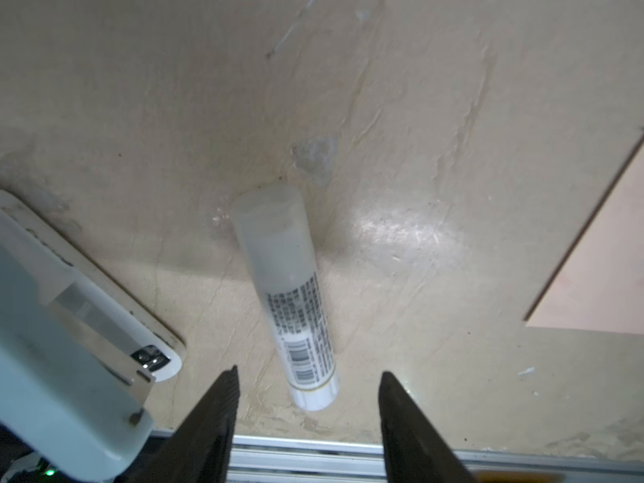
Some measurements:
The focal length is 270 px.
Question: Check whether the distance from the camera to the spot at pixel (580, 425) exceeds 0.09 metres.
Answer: yep

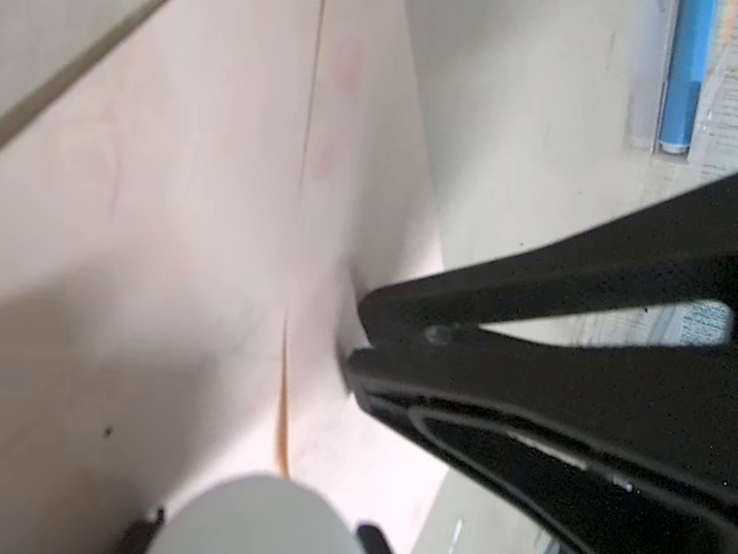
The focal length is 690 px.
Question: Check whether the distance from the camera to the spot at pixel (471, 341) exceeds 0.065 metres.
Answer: yep

